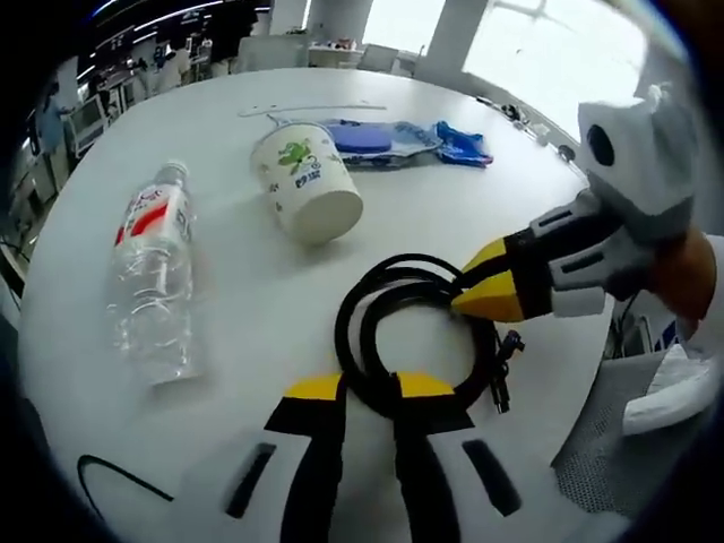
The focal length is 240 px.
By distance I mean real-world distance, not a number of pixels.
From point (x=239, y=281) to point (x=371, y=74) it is 1047 mm.
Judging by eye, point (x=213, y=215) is 168 mm from the camera.
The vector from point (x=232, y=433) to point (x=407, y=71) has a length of 3308 mm.
